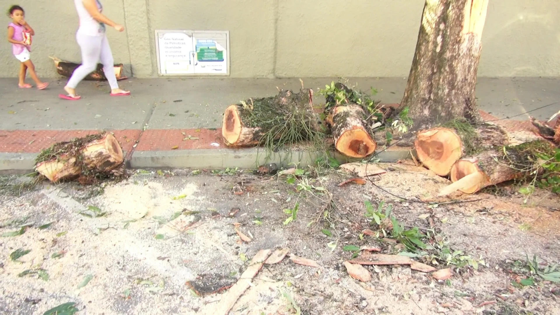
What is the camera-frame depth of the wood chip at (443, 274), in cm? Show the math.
Opposite edges: (432, 276), (452, 272)
True span across the view ≈ 14.6 cm
Apparent span = sqrt((452 - 432)^2 + (276 - 272)^2) = 20 px
Focal length ≈ 390 px
Depth = focal length * true span / apparent span = 390 * 14.6 / 20 = 284.7 cm
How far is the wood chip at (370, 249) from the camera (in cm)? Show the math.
Opposite edges: (360, 248), (381, 249)
True span across the view ≈ 16.0 cm
Apparent span = sqrt((381 - 360)^2 + (249 - 248)^2) = 21 px
Depth = focal length * true span / apparent span = 390 * 16.0 / 21 = 297.1 cm
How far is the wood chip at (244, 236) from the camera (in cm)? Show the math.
Opposite edges: (234, 229), (251, 241)
True span across the view ≈ 16.3 cm
Apparent span = sqrt((251 - 234)^2 + (241 - 229)^2) = 21 px
Depth = focal length * true span / apparent span = 390 * 16.3 / 21 = 302.7 cm
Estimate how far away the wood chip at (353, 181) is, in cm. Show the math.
Opposite edges: (338, 184), (366, 181)
True span across the view ≈ 27.3 cm
Apparent span = sqrt((366 - 338)^2 + (184 - 181)^2) = 28 px
Depth = focal length * true span / apparent span = 390 * 27.3 / 28 = 380.2 cm
